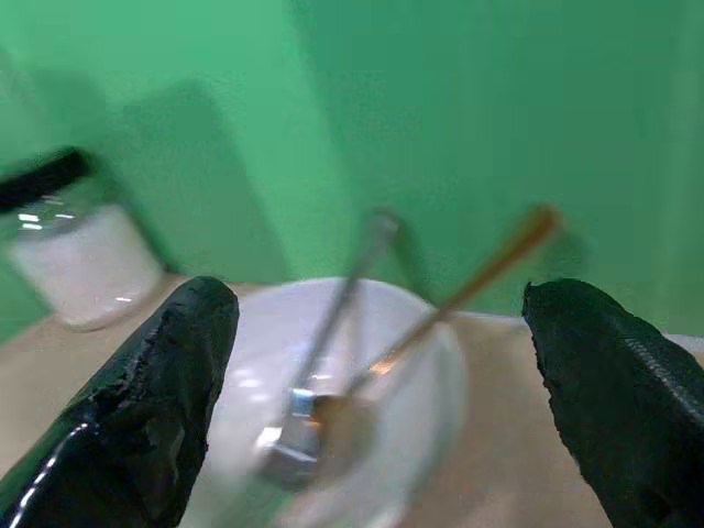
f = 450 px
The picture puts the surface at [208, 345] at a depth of 8.2 cm.
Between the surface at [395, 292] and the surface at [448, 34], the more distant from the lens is the surface at [395, 292].
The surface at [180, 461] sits 7.0 cm from the camera.
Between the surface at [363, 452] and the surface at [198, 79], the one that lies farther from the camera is the surface at [198, 79].
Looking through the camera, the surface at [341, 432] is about 20.3 cm away.
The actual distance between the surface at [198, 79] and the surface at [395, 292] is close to 18.3 cm.
